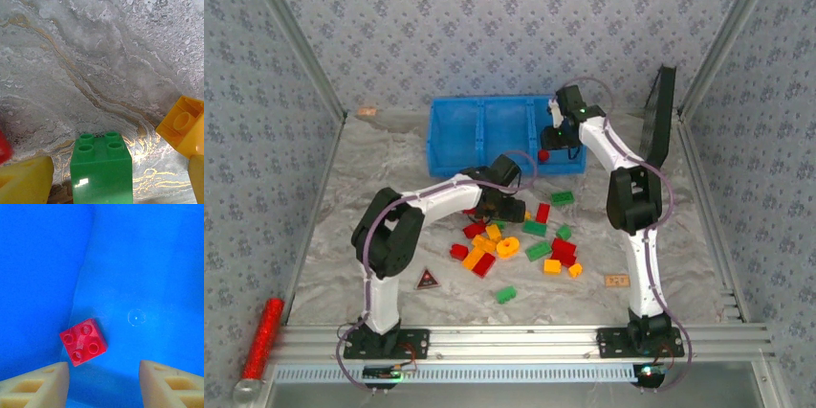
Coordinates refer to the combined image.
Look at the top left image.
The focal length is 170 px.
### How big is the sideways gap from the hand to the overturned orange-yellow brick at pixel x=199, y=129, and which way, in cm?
Right by 4.3 cm

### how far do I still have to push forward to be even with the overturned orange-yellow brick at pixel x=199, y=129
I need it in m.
0.006 m

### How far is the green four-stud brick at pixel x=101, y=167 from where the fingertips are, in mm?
14 mm

